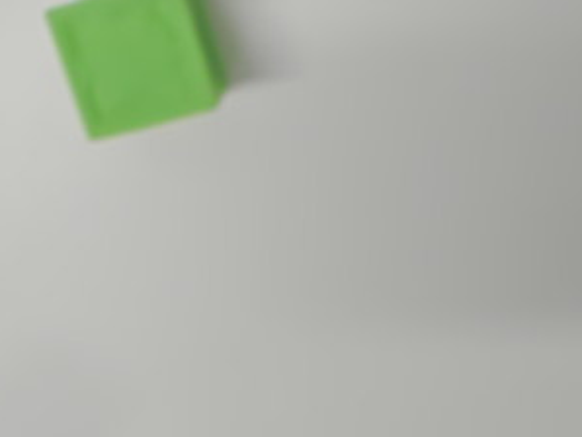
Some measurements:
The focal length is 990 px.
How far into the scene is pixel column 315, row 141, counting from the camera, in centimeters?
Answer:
45 cm
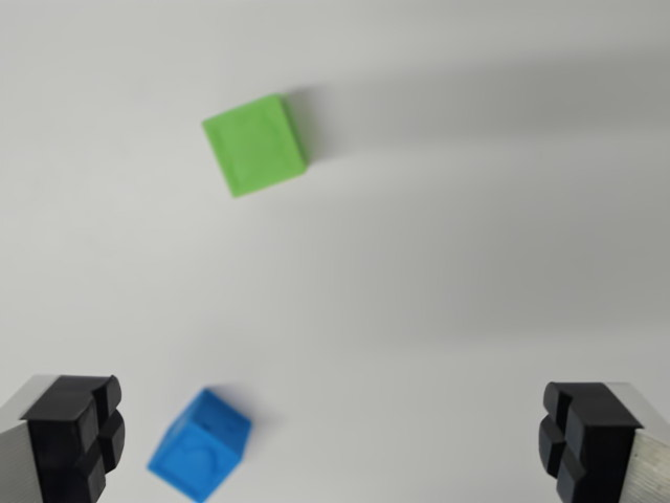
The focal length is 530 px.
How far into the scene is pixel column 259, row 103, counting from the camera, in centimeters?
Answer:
35 cm
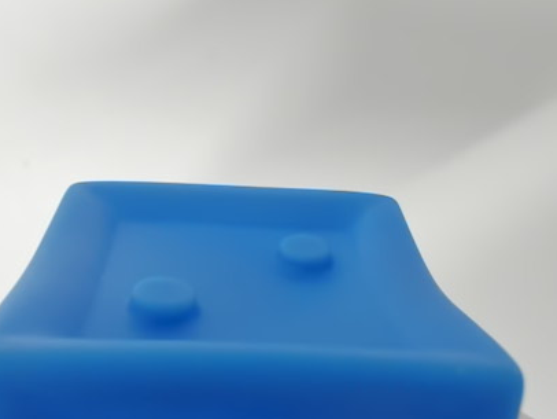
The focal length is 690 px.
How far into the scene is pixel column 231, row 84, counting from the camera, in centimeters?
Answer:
21 cm
